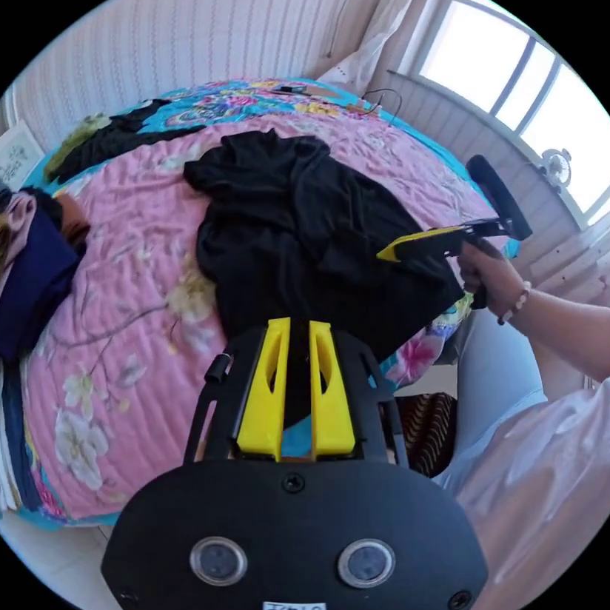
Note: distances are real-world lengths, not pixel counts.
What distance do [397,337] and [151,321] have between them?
518mm

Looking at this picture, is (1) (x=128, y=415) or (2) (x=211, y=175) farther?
(2) (x=211, y=175)

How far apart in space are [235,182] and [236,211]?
12.0 cm

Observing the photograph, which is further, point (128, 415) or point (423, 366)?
point (423, 366)

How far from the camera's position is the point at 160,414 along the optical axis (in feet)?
0.91

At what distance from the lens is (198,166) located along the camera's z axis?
20.09 inches

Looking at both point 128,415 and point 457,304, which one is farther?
point 457,304

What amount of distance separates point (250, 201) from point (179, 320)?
341 millimetres

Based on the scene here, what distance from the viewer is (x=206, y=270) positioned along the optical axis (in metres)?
0.39

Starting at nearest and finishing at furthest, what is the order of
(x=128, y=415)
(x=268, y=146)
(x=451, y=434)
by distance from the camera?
1. (x=128, y=415)
2. (x=451, y=434)
3. (x=268, y=146)

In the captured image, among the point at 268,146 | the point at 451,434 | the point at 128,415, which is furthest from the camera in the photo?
the point at 268,146

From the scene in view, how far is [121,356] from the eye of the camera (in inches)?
11.62

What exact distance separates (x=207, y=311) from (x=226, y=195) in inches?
12.67

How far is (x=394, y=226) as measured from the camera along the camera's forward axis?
564mm

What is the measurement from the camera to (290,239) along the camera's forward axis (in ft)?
1.49

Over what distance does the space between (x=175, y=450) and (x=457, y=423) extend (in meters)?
0.69

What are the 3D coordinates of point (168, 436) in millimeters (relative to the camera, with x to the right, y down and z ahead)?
(-237, 222, 266)

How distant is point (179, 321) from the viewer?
34.9cm

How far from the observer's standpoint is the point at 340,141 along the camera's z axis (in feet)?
2.59

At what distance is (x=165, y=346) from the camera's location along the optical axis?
0.33 meters

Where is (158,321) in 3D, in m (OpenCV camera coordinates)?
(-0.285, 0.028, 0.342)

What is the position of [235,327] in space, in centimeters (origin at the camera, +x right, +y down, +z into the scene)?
(-12.4, 3.9, 35.4)

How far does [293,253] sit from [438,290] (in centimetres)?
40.1
